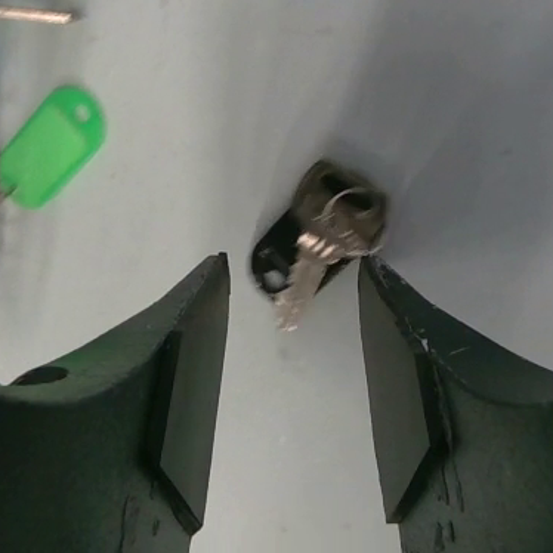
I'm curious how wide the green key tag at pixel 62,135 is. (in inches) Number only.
0.9

